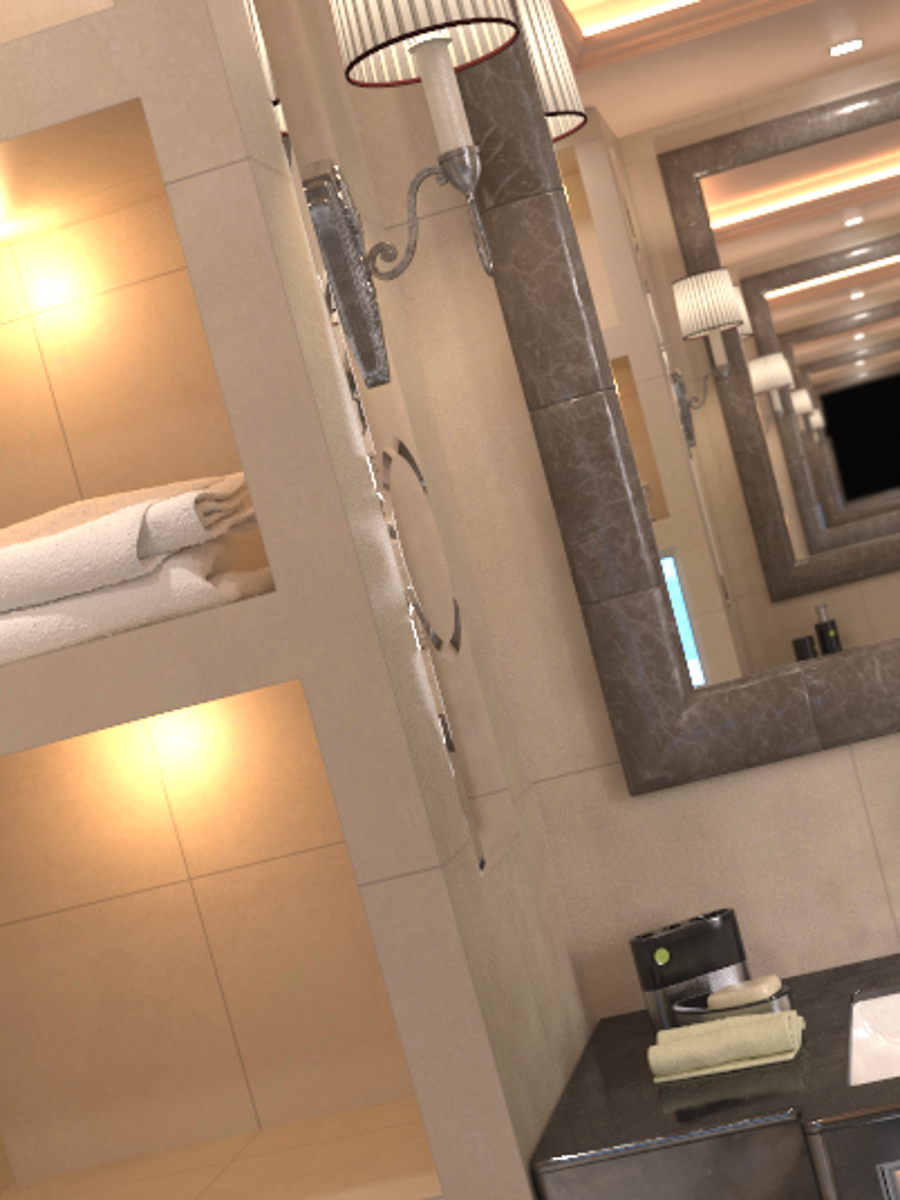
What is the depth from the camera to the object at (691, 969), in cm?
215.4
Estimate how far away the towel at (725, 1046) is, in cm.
195.9
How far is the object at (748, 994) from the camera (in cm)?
204.8
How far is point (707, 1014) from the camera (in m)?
2.043
